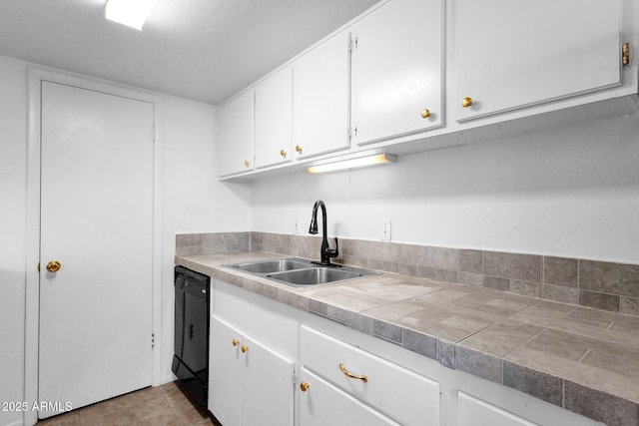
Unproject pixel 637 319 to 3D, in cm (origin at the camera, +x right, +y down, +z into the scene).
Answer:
(96, 32, 95)

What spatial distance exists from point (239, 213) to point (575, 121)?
235cm

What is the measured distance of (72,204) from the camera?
206 cm

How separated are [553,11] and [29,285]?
283cm

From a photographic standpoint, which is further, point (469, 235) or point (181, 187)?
point (181, 187)

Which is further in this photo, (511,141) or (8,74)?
(8,74)

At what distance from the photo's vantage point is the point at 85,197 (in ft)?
6.91

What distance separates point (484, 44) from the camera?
1.03 m

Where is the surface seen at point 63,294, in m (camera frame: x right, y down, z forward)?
(-1.64, 0.52, 2.03)

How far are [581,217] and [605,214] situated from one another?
0.06 meters

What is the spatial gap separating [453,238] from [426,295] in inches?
14.8

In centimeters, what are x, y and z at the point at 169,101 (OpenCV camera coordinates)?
(-117, -87, 246)

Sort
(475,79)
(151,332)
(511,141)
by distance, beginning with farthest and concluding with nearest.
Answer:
(151,332) > (511,141) > (475,79)

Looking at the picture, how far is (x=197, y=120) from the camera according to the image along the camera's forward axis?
8.53 ft

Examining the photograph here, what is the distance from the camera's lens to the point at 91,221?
6.98 feet

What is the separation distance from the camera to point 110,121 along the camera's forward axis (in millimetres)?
2205

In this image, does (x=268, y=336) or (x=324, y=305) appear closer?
(x=324, y=305)

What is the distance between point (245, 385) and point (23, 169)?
1.85 metres

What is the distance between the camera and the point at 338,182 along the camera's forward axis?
79.5 inches

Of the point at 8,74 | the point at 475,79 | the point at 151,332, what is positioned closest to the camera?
the point at 475,79

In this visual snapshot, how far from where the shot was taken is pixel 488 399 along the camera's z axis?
718 millimetres

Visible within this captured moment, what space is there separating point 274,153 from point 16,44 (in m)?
1.50

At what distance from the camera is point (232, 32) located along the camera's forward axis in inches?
63.8
